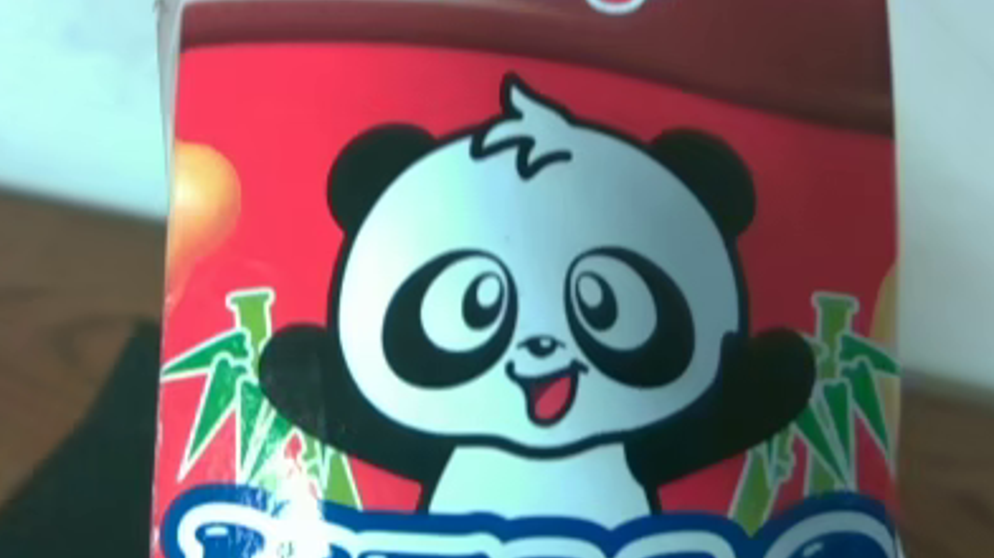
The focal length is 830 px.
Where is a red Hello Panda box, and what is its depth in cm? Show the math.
Location: (528, 462)
Edge pixels: (166, 319), (893, 319)
Apparent size = 893 - 166 = 727 px
Physical size ≈ 6.0 cm
Distance from the camera = focal length × physical size / apparent size = 830 × 6.0 / 727 = 6.9 cm
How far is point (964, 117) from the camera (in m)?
0.431
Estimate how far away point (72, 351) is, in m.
0.570
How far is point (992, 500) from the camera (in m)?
0.513
